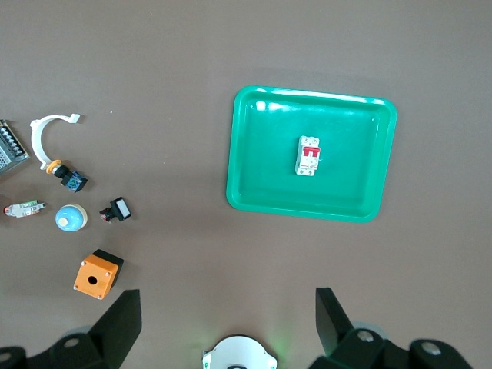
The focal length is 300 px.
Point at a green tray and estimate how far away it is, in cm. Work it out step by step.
Position in the image: (354, 127)
Edge pixels: (230, 146), (388, 162)
Size in the image = sqrt((388 - 230)^2 + (162 - 146)^2) = 159 px
Real size ≈ 33.1 cm
Depth = focal length * real size / size in the image = 300 * 33.1 / 159 = 62.5 cm
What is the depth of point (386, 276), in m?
0.70
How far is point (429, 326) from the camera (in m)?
0.72
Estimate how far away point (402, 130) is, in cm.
62.8
